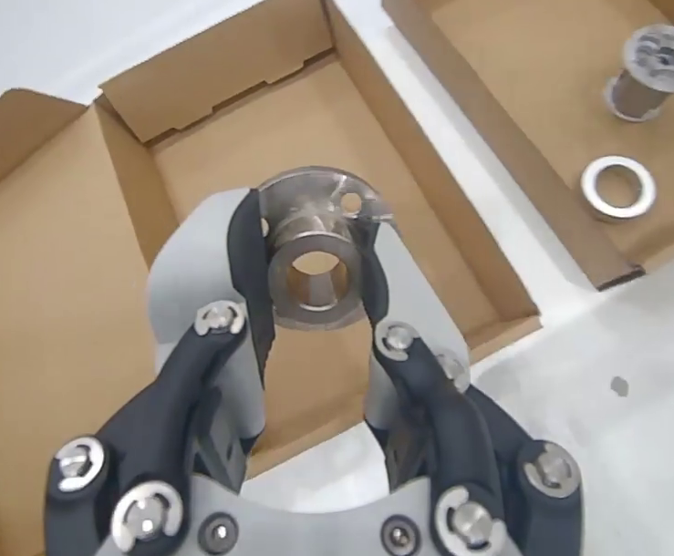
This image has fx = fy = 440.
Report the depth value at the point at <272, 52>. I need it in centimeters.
35.6
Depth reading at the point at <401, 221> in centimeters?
35.1
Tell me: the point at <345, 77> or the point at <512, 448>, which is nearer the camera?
point at <512, 448>
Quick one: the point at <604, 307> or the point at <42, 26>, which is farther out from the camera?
point at <42, 26>
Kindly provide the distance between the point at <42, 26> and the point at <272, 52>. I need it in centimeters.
40.7
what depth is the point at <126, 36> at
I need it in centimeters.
48.2
